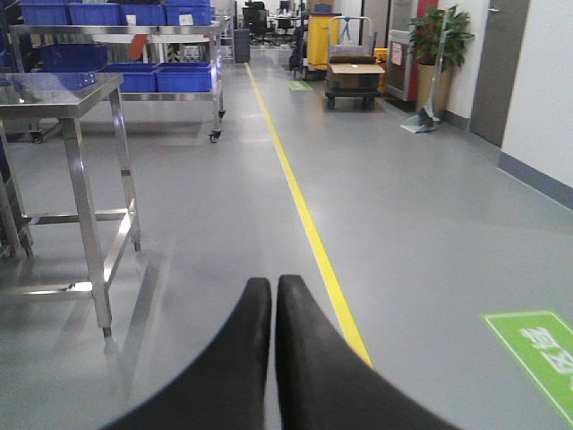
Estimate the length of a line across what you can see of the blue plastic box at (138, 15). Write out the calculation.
Physical size: about 31.7 cm
Edge pixels: (122, 15), (165, 15)
Apparent size = 165 - 122 = 43 px
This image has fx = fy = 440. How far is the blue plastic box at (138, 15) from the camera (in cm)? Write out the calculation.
Distance = focal length * physical size / apparent size = 440 * 31.7 / 43 = 324.4 cm
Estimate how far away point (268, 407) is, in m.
1.218
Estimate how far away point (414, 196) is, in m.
2.606
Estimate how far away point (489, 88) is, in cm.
358.3
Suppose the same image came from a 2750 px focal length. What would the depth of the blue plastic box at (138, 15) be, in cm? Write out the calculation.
Distance = focal length * physical size / apparent size = 2750 * 31.7 / 43 = 2027.3 cm
